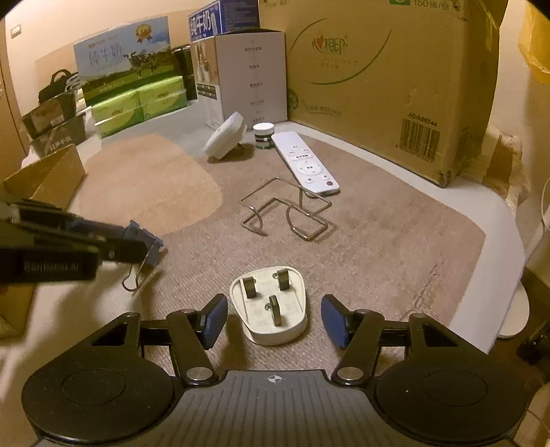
**Question:** Compute the depth of the spot at (85,181) in camera coordinates. [inches] Leave out the unit.
**Answer:** 13.7

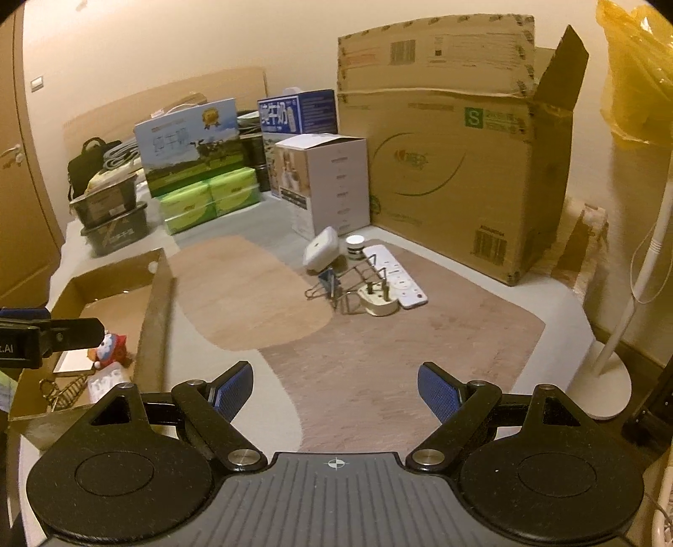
**Question:** Compute the depth of the spot at (519,58) in camera coordinates. [inches] Leave out the unit.
**Answer:** 10.1

